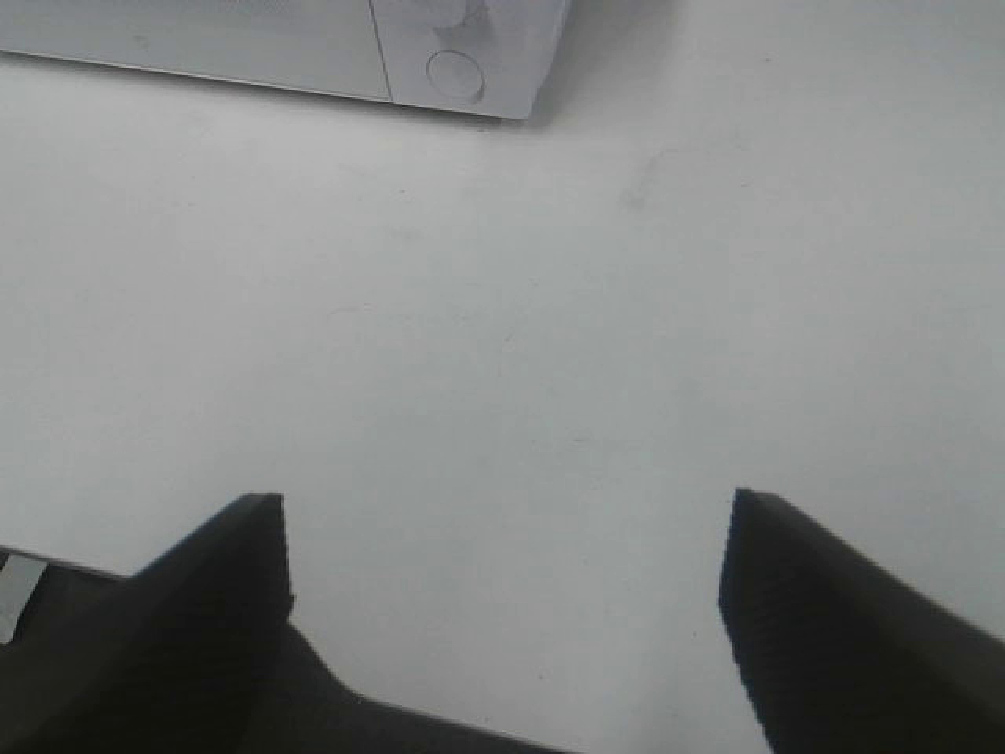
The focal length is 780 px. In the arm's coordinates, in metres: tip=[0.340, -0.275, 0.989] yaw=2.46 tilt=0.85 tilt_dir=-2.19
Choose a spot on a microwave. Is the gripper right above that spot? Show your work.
Microwave: at (468, 55)
Spot straight below the gripper: (528, 687)
Error right in the image ≈ -0.029 m
Error up in the image ≈ 0.342 m
Image right, in the arm's axes = (cos(yaw), sin(yaw)) = (cos(2.46), sin(2.46)) = (-0.777, 0.630)
Image up, in the arm's axes = (-sin(yaw), cos(yaw)) = (-0.630, -0.777)
Move = error right × image right + error up × image up = -0.029 × (-0.777, 0.630) + 0.342 × (-0.630, -0.777) = (-0.193, -0.284) m
New position = tip + move = (0.340, -0.275) + (-0.193, -0.284) = (0.147, -0.559) m
Distance to move = √((-0.193)² + (-0.284)²) = 0.343 m
Lined up (within 0.02 m)? 0.343 ≥ 0.02, so no
